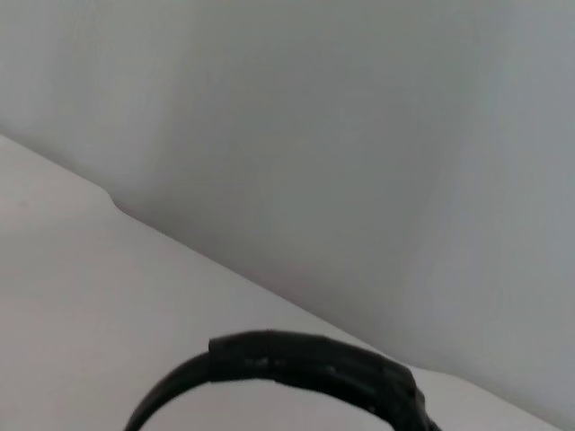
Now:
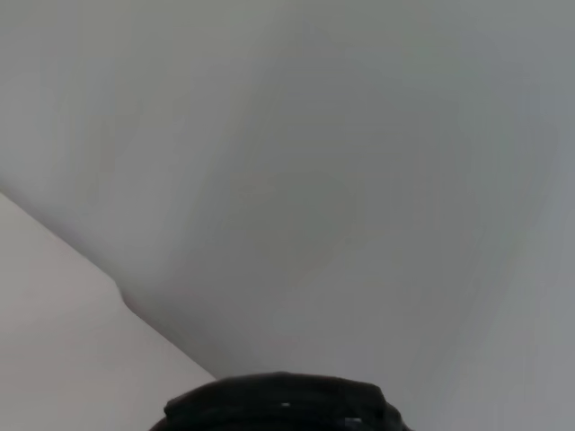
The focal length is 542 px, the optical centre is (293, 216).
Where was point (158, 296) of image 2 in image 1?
[150, 199]
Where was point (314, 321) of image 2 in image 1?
[298, 195]
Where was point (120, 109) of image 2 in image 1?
[81, 19]
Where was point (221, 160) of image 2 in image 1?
[186, 52]
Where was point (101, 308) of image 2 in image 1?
[96, 213]
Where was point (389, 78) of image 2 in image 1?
out of view
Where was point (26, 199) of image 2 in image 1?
[10, 128]
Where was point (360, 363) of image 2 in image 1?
[345, 225]
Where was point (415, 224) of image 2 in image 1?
[380, 81]
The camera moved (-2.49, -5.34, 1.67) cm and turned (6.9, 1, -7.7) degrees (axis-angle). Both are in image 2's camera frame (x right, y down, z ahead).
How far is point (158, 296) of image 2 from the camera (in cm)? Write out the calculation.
Same point in image 1: (150, 199)
Lens distortion: small
Corrected for the turn = (150, 199) rotated by (-6.9, -1, 7.7) degrees = (139, 244)
Disparity in y = 244 - 296 = -52 px
Pixels from centre = 244 - 216 = 28 px
Depth = (focal length * move down - pixels from centre * move ahead) / disparity = (542 * (-5.34) - 28 * 1.67) / (-52) = (-2894.28 - 46.76) / (-52) = -2941.04 / (-52) = 56.6 cm
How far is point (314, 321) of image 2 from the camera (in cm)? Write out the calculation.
Same point in image 1: (298, 195)
Lens distortion: small
Corrected for the turn = (298, 195) rotated by (-6.9, -1, 7.7) degrees = (287, 260)
Disparity in y = 260 - 321 = -61 px
Pixels from centre = 260 - 216 = 44 px
Depth = (focal length * move down - pixels from centre * move ahead) / disparity = (542 * (-5.34) - 44 * 1.67) / (-61) = (-2894.28 - 73.48) / (-61) = -2967.76 / (-61) = 48.7 cm
